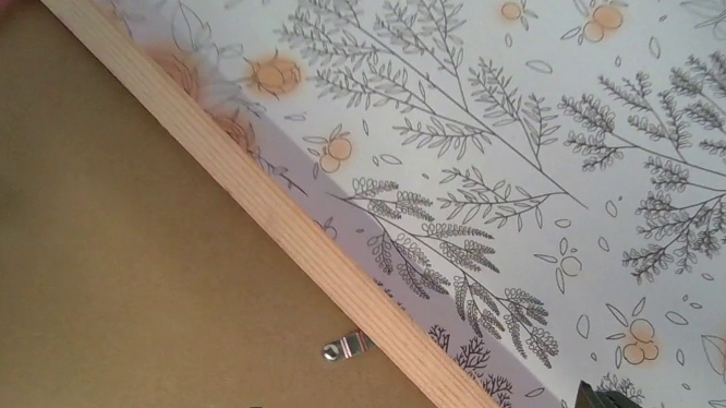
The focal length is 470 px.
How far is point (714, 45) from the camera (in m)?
0.200
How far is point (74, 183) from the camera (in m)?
0.190
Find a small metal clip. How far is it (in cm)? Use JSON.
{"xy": [355, 343], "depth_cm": 17.5}
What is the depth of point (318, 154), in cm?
19.7
